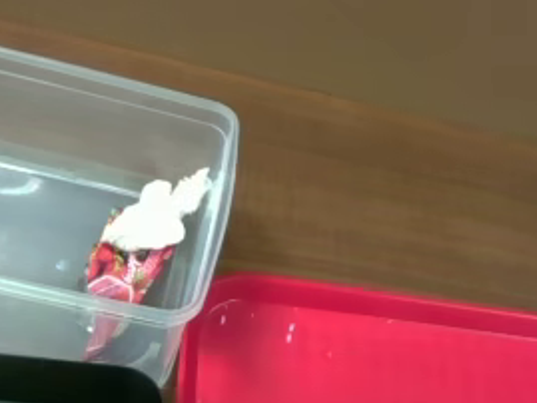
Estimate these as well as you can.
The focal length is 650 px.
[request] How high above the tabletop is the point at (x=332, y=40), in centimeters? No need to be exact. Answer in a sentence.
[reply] Its height is 5 centimeters.
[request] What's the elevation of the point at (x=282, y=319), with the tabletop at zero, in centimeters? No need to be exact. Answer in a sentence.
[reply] Its height is 0 centimeters.
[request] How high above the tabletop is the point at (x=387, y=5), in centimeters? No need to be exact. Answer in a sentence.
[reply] It's 10 centimeters up.
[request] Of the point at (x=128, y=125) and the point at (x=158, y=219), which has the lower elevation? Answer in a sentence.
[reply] It's the point at (x=158, y=219).
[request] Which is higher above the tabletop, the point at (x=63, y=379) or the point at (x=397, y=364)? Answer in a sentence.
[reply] It's the point at (x=63, y=379).
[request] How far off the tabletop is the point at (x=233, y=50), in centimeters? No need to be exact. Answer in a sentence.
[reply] It's 2 centimeters up.
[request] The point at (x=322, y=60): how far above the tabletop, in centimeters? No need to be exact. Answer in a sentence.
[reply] Its height is 3 centimeters.
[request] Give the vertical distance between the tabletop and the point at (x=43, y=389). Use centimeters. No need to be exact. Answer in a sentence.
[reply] Its height is 2 centimeters.
